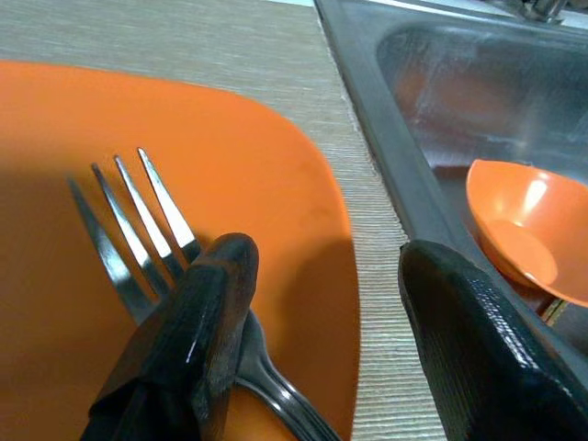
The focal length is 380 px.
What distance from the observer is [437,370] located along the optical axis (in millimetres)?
78

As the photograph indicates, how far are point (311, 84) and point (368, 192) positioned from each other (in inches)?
3.59

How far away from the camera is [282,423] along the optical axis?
3.57 inches

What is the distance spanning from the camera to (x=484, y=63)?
38.4 centimetres

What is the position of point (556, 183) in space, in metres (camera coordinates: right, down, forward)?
(0.309, -0.044, 0.441)

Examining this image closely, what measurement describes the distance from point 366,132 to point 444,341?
0.474 feet

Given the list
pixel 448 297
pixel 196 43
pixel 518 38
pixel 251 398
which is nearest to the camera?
pixel 448 297

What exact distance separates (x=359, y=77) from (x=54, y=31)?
0.180 meters

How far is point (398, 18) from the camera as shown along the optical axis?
1.087 feet

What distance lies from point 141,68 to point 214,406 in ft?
0.614

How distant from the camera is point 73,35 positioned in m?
0.207

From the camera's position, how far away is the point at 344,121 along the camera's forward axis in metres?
0.203

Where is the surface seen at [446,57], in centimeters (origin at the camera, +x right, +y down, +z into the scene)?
(14.8, -16.3, 36.9)

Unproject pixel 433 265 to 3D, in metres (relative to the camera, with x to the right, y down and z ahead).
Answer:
(0.030, 0.010, 0.083)

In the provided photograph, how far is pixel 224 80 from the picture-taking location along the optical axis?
0.206 meters

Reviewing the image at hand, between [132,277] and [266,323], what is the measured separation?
4.2cm

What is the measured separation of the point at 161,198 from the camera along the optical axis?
0.422ft

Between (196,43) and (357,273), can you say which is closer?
(357,273)

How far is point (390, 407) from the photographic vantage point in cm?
10.3

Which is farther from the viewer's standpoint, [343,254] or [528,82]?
[528,82]

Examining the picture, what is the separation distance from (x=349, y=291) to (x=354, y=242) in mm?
30

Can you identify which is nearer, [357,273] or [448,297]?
[448,297]

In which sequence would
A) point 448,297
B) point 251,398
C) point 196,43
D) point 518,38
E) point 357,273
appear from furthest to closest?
point 518,38 → point 196,43 → point 357,273 → point 251,398 → point 448,297
